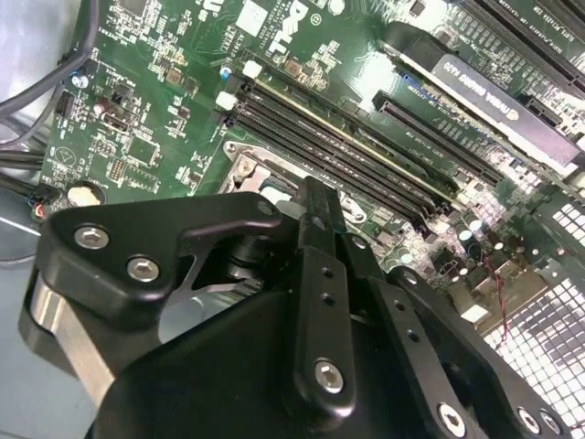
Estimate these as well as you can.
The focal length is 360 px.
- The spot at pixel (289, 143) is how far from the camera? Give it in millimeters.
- 212 mm
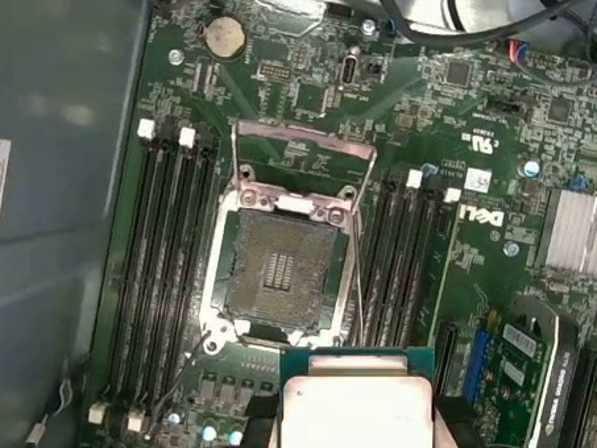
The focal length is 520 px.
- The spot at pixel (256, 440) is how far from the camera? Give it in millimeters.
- 119 mm
